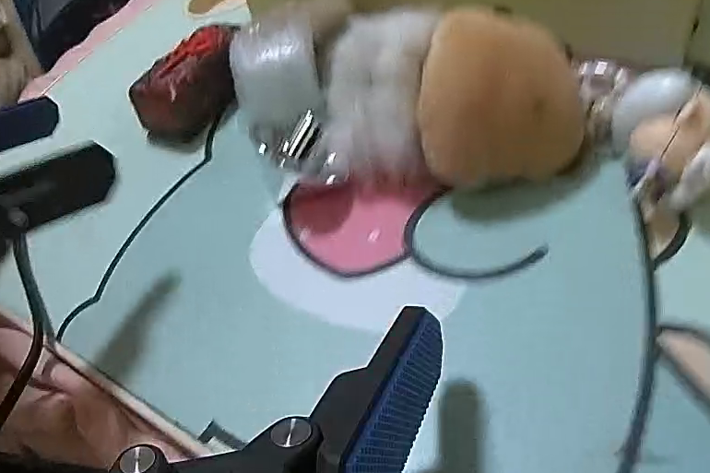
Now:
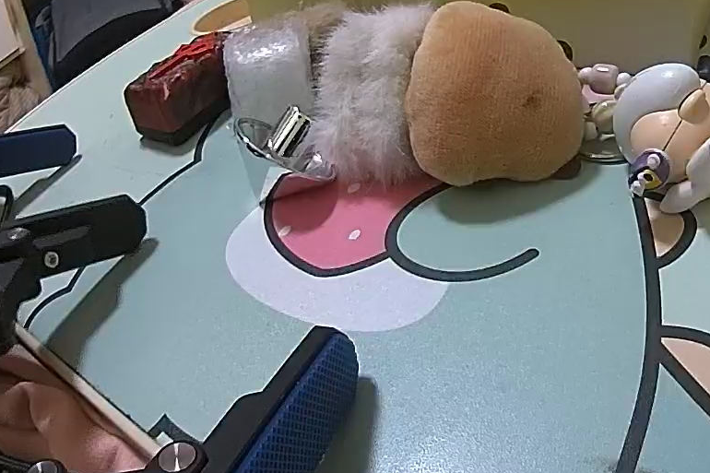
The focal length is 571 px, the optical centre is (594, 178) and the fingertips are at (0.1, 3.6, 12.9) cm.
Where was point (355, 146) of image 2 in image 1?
[369, 150]
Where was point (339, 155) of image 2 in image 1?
[354, 159]
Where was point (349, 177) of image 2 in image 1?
[364, 179]
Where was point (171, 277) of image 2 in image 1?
[199, 284]
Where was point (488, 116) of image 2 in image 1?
[497, 123]
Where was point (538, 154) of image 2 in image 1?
[544, 156]
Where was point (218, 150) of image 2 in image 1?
[228, 148]
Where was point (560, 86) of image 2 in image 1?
[563, 92]
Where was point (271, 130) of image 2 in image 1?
[285, 134]
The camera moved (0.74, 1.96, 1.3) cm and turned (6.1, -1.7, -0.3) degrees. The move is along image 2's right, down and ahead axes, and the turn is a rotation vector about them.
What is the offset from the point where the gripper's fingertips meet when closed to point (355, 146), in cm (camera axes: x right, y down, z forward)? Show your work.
In image 1: (369, 150)
Lens distortion: noticeable, but triangulation still works here
With the camera's turn undone = (369, 150) rotated by (-6.1, 1.7, 0.3) degrees = (388, 210)
Parallax in y = 210 − 146 = 64 px
Pixels from centre = 210 − 178 = 32 px
Depth = (focal length × move down − pixels from centre × move ahead) ÷ parallax = (571 × 1.96 − 32 × 1.3) ÷ 64 = (1119.16 − 41.6) ÷ 64 = 1077.56 ÷ 64 = 16.8 cm
Right of the camera ≈ -7.5 cm
Down from the camera ≈ -1.0 cm
From the fingertips = (right, down, depth) − fingertips = (-7.5, -1.0, 16.8) − (0.1, 3.6, 12.9) = (-7.6, -4.6, 3.9) cm
Would closing now pinch that exact spot? no
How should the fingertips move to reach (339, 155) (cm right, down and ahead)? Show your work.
In image 1: (354, 159)
Lens distortion: noticeable, but triangulation still works here
With the camera's turn undone = (354, 159) rotated by (-6.1, 1.7, 0.3) degrees = (373, 219)
Parallax in y = 219 − 155 = 64 px
Pixels from centre = 219 − 178 = 41 px
Depth = (focal length × move down − pixels from centre × move ahead) ÷ parallax = (571 × 1.96 − 41 × 1.3) ÷ 64 = (1119.16 − 53.3) ÷ 64 = 1065.86 ÷ 64 = 16.7 cm
Right of the camera ≈ -8.0 cm
Down from the camera ≈ -0.7 cm
From the fingertips = (right, down, depth) − fingertips = (-8.0, -0.7, 16.7) − (0.1, 3.6, 12.9) = (-8.1, -4.3, 3.8) cm
Would closing now pinch that exact spot? no
